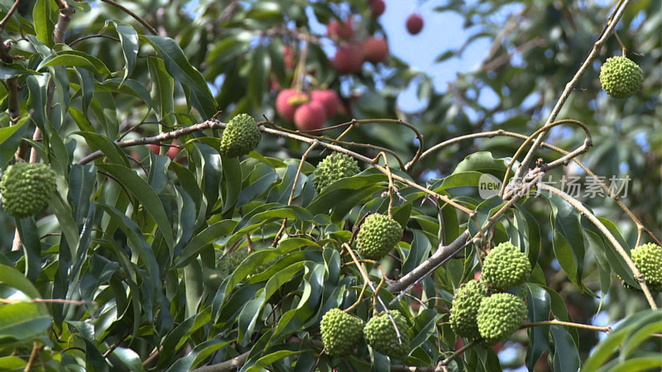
> I'd like the real length of the unripe green lychee cluster at (x=490, y=299), please. Roughly is fine. Answer in a sentence.
The overall length of the unripe green lychee cluster at (x=490, y=299) works out to 6 centimeters.
> Does the unripe green lychee cluster at (x=490, y=299) measure less than 7 centimeters from side to side? Write 1 for yes and 0 for no.
1
> What is the depth value of the fruit stem at (x=566, y=325)? Roughly is fine. Answer in a sentence.
The fruit stem at (x=566, y=325) appears at a camera distance of 77 centimeters.
> Please tell me how long the green lychee fruit at (x=467, y=308) is. Roughly is fine. Answer in a sentence.
The span of the green lychee fruit at (x=467, y=308) along its longest direction is 3 centimeters.
